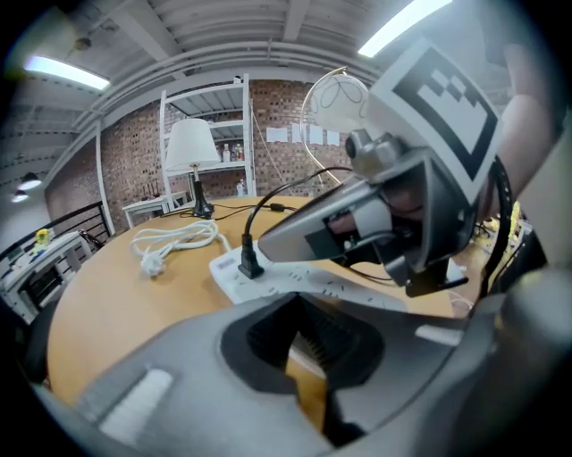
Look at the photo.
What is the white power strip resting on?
The white power strip is resting on the round wooden table.
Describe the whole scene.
A wide-angle view shows a round wooden table with a white power strip, a coiled white cable and a lamp with a white shade. A grey gripper with a black-and-white marker is near a black plug in the strip. Behind are brick walls, white shelves and ceiling lights.
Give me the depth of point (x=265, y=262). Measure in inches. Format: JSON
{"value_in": 6.1}
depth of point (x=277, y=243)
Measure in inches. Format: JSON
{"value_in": 4.6}
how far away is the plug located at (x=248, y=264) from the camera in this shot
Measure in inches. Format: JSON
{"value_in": 5.0}
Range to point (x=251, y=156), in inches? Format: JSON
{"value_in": 61.4}
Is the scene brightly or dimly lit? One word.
Brightly
